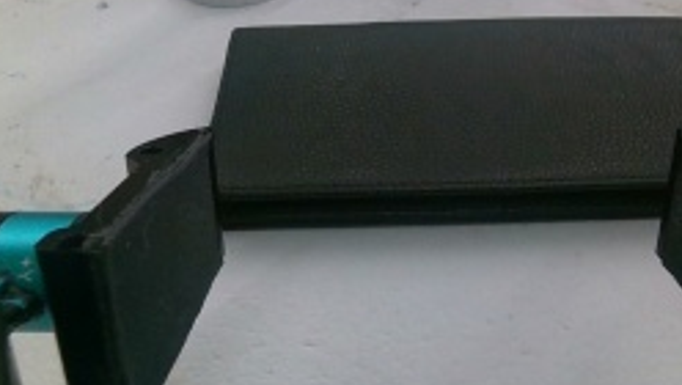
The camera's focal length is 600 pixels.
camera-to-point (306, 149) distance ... 19 centimetres
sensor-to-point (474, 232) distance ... 19 centimetres
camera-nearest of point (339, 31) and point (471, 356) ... point (471, 356)
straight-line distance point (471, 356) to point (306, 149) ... 8 centimetres
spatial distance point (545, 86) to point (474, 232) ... 6 centimetres
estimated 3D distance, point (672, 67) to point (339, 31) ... 13 centimetres
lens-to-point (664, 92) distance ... 20 centimetres
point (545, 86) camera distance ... 21 centimetres
